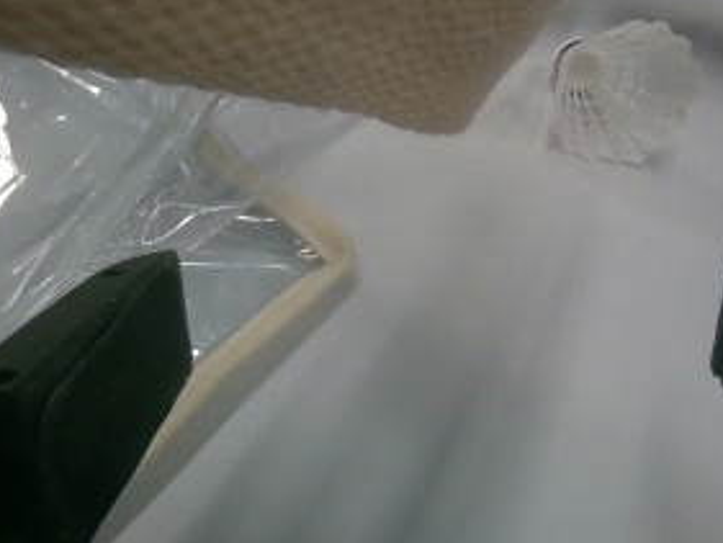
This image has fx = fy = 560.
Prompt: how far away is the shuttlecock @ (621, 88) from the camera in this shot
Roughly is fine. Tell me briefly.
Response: From the viewpoint of this photo, the shuttlecock @ (621, 88) is 27 centimeters away.

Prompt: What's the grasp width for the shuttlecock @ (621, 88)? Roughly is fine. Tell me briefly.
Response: Measured across, the shuttlecock @ (621, 88) comes to 7 centimeters.

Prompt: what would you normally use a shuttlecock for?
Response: playing badminton

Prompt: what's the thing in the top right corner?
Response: a white shuttlecock

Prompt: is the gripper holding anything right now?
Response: doesn't look like it

